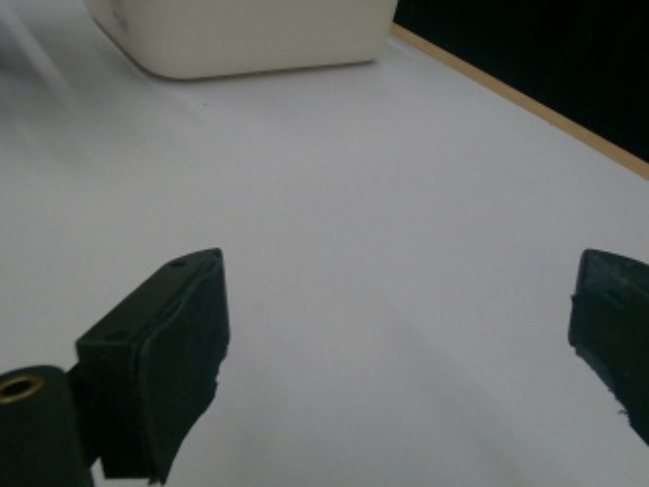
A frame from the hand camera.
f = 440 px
point (357, 226) depth value	24.9 cm
camera distance point (343, 86) minus point (230, 285)	18.7 cm
depth to point (311, 218)	24.9 cm
point (327, 416) depth (from camera)	16.4 cm
range to point (173, 376)	7.3 cm
camera-to-point (570, 82) distance	137.6 cm
